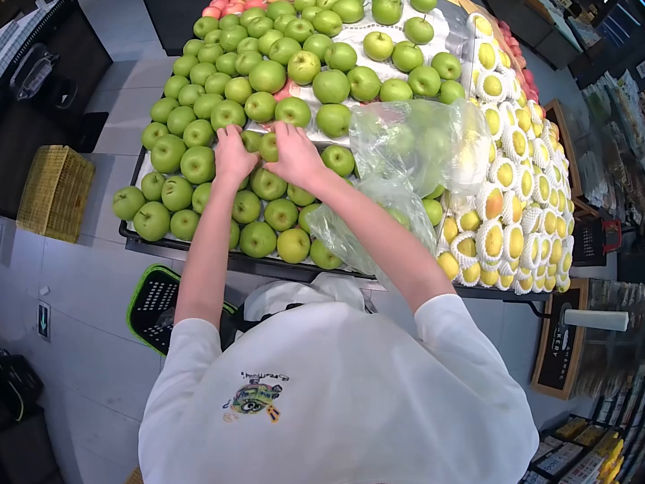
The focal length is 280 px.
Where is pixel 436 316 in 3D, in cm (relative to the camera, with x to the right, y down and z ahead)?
(15.3, 9.8, 33.3)

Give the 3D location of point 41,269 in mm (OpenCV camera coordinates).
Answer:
(-1920, 216, 1130)

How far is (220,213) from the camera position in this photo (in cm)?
44.4

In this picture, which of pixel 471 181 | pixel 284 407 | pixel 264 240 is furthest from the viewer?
pixel 264 240

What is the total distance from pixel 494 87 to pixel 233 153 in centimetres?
64.4

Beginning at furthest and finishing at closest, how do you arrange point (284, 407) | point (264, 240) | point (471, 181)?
point (264, 240) → point (471, 181) → point (284, 407)

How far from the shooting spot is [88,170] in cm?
129.4

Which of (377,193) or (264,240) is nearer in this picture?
(377,193)

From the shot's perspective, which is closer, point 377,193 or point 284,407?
point 284,407

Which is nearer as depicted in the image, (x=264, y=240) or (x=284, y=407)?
(x=284, y=407)

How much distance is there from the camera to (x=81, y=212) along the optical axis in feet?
4.175

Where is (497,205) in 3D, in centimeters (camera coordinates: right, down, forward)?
(44.1, -8.7, 58.2)

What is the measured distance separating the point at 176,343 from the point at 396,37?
31.17 inches

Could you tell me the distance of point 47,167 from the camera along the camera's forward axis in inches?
39.21

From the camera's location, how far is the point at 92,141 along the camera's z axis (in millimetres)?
1358

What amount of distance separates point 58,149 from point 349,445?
6.552 feet

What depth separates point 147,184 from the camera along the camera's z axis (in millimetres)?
524

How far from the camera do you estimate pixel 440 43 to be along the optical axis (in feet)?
1.815

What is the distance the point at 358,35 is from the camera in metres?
0.551

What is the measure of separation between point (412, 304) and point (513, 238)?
414mm

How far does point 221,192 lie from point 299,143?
16.3cm

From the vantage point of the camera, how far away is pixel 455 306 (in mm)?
329

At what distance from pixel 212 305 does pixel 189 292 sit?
0.138 feet
